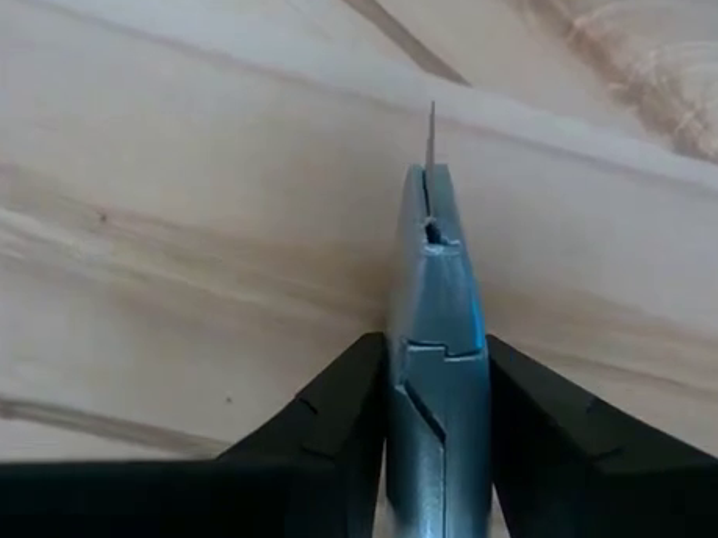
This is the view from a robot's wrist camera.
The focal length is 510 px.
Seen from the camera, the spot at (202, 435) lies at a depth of 101 mm.
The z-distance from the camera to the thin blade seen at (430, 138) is 94 mm.
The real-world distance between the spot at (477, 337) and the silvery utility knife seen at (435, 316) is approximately 7 mm.
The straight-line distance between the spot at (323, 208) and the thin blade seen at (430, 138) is 24 mm.
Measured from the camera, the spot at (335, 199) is 95 mm away.
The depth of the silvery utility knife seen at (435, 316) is 76 mm.
